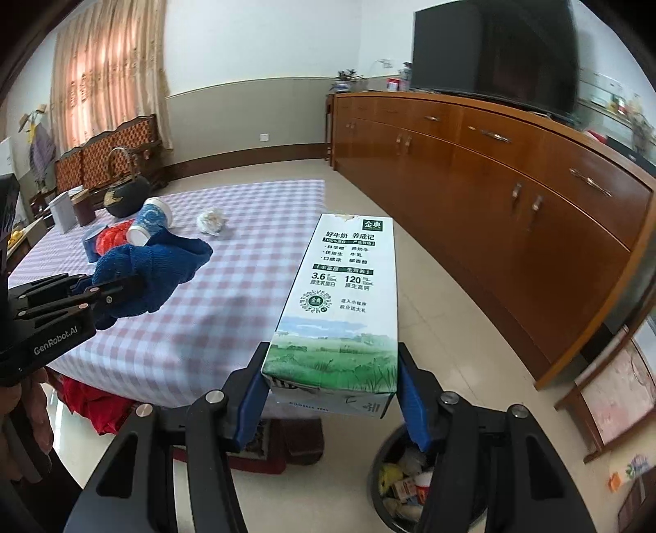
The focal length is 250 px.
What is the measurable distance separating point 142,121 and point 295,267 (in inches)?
106.50

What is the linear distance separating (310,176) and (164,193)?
4.662 feet

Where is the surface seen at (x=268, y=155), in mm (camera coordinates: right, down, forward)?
(-666, -1370, 2408)

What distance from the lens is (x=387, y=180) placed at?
137.5cm

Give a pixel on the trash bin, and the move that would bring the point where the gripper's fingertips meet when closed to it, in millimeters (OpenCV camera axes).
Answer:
(379,463), offset (73, 236, 173)

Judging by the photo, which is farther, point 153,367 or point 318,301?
point 153,367

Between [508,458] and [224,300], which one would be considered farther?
[224,300]

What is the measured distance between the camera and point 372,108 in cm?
129.3

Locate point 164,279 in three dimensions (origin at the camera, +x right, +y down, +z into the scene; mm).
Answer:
(-127, -3, 163)

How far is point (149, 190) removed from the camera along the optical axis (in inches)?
20.50

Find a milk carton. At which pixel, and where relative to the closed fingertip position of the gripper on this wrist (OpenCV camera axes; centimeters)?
(342,304), offset (0.5, -2.6, -0.9)

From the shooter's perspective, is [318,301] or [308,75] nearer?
[318,301]

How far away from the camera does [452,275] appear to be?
3.339 feet

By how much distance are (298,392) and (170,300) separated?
9.54 inches

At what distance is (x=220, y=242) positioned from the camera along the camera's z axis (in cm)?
36.0

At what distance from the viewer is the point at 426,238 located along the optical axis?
3.762 feet

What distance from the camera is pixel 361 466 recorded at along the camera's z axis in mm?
479

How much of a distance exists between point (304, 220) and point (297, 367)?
1.131 feet

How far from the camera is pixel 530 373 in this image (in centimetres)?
63.4
